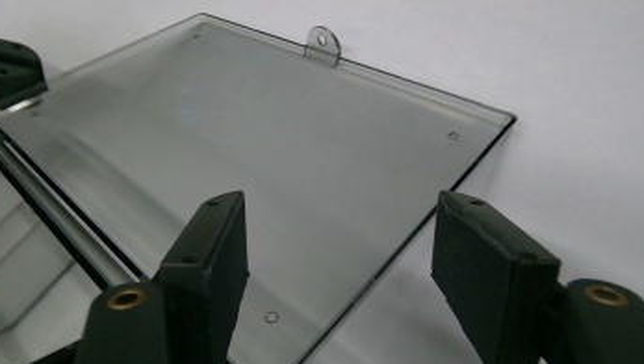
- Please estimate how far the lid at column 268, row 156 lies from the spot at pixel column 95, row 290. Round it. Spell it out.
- Three inches.
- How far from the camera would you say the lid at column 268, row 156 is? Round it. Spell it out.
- Seven inches.
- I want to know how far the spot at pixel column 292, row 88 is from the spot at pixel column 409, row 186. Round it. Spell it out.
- Three inches.
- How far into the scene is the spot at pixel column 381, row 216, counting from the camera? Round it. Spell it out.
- Six inches.
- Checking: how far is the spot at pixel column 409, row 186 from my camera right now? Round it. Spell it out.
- Six inches.
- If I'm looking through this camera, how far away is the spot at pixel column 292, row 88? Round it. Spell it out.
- Seven inches.
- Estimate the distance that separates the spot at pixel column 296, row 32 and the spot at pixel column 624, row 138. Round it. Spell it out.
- Six inches.
